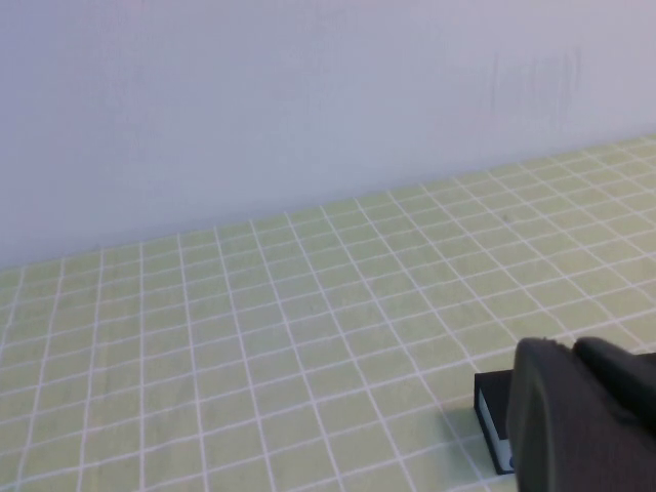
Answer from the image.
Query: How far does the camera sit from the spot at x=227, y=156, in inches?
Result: 30.4 inches
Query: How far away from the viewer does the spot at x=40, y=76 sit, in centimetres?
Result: 66.5 centimetres
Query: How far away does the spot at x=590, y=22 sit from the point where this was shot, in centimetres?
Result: 80.1 centimetres
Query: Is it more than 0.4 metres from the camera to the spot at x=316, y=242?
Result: Yes
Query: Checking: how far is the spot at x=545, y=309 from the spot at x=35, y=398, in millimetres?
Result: 493 millimetres
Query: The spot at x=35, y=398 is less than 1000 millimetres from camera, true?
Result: Yes
